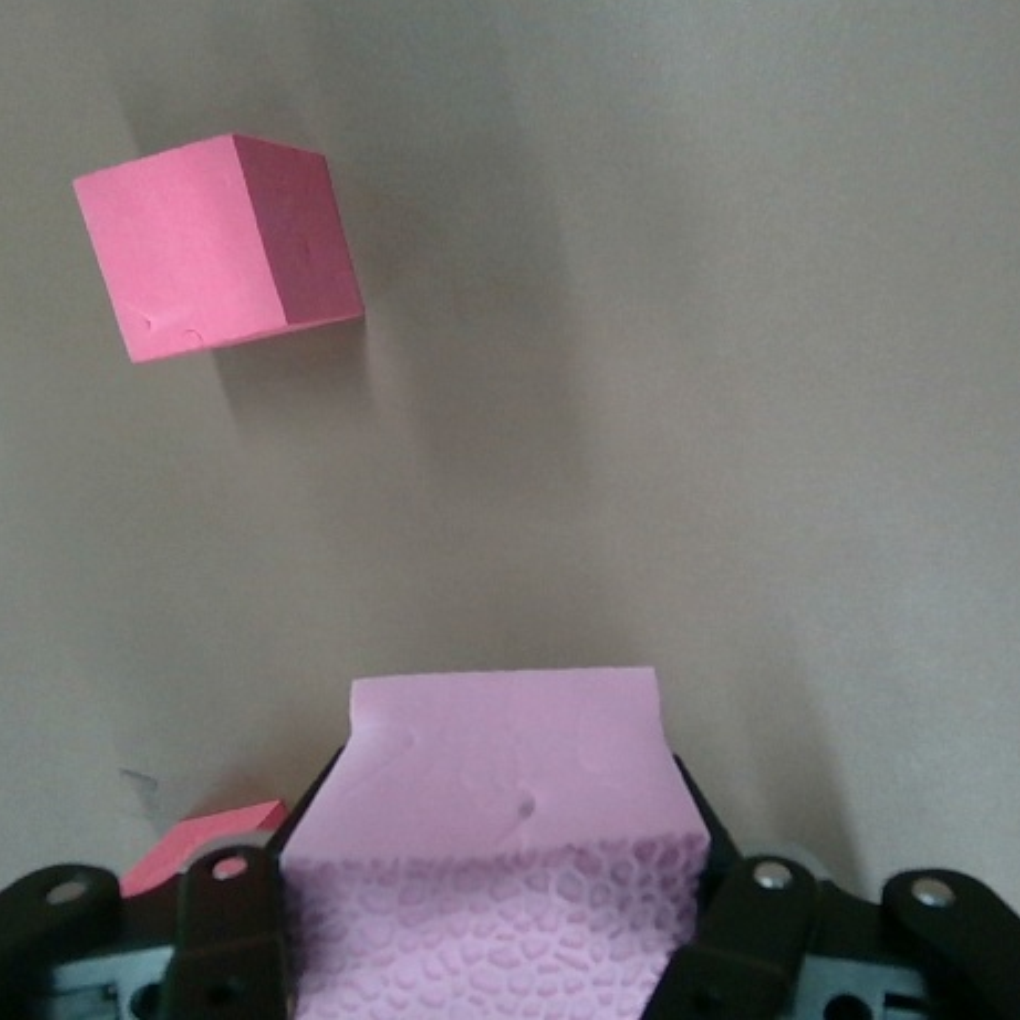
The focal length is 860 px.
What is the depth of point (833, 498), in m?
0.306
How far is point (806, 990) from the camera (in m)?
0.104
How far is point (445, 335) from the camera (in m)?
0.319
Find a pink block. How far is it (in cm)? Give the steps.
Pixel: (215, 233)
Edges: (103, 273), (337, 214)
Size in the image = sqrt((337 - 103)**2 + (273 - 214)**2) = 241 px
True size ~ 8.0 cm
Depth = focal length * true size / size in the image = 860 * 8.0 / 241 = 28.5 cm
